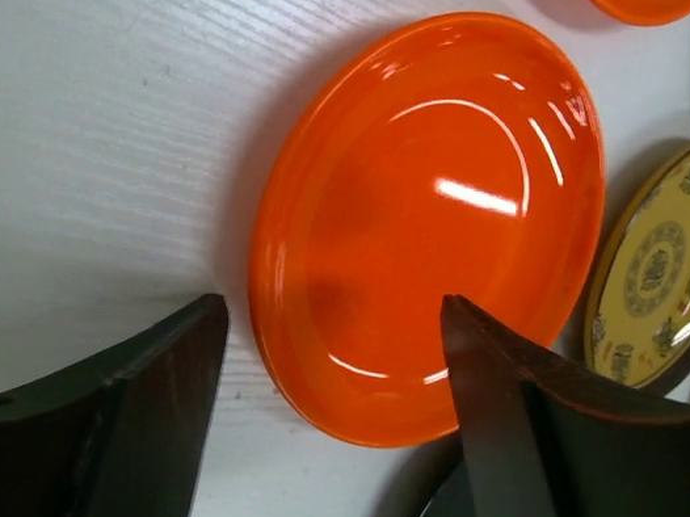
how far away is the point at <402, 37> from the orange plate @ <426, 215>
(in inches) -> 2.4 inches.
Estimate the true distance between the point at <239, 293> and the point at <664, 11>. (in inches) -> 7.4 inches.
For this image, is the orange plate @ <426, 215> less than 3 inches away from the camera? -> No.
